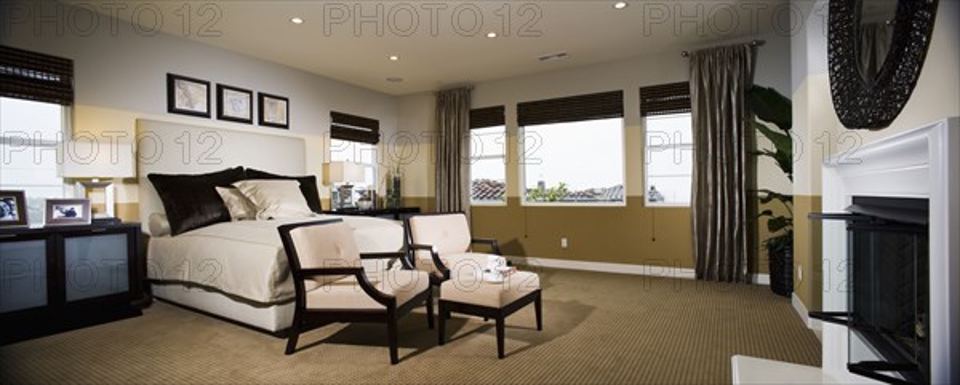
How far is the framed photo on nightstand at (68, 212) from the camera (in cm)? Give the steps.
Endpoints: (44, 212), (91, 210)
Physical size ≈ 34.9 cm
Size in the image = √((91 − 44)² + (212 − 210)²) = 47 px
Focal length ≈ 430 px
Depth = focal length × physical size ÷ size in the image = 430 × 34.9 ÷ 47 = 319.3 cm
